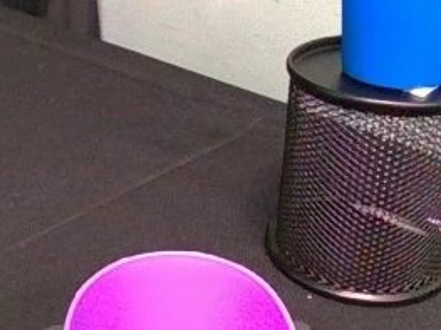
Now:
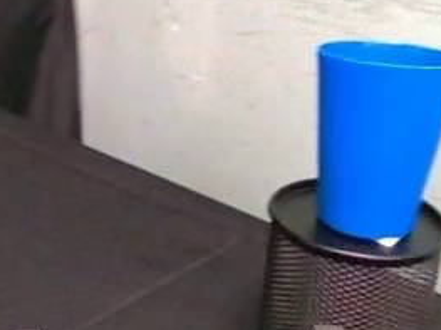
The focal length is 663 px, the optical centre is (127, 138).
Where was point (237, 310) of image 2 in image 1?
[256, 189]
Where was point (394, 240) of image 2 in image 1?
[428, 90]
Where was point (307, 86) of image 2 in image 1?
out of view
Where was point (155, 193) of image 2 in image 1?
[171, 81]
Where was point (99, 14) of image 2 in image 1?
out of view
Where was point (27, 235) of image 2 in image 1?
[36, 123]
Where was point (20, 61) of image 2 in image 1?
out of view
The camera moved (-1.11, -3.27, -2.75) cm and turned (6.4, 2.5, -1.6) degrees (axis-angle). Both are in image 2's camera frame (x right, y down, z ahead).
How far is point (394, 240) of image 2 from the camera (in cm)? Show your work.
Same point in image 1: (428, 90)
Lens distortion: small
Without the rotation = (428, 90) rotated by (-6.4, -2.5, 1.6) degrees = (394, 172)
Shift in y = 172 − 240 = -68 px
Pixels from centre = 172 − 138 = 34 px
Depth = (focal length × move down − pixels from centre × move ahead) ÷ shift = (663 × (-3.27) − 34 × (-2.75)) ÷ (-68) = (-2168.01 − (-93.5)) ÷ (-68) = -2074.51 ÷ (-68) = 30.5 cm
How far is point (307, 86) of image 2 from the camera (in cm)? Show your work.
Same point in image 1: out of view, so can't triangulate
Estimated depth ≈ 79.5 cm
